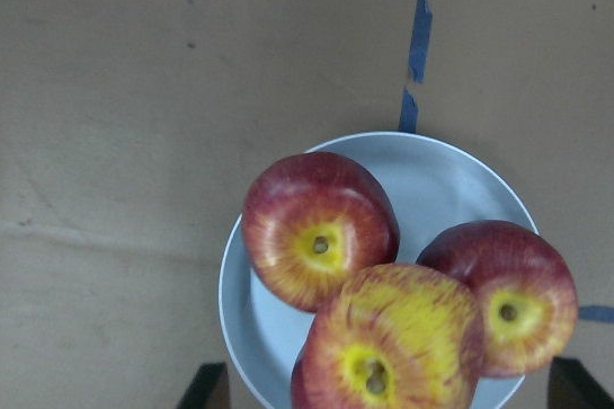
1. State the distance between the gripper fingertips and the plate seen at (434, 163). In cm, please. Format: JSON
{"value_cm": 15.0}
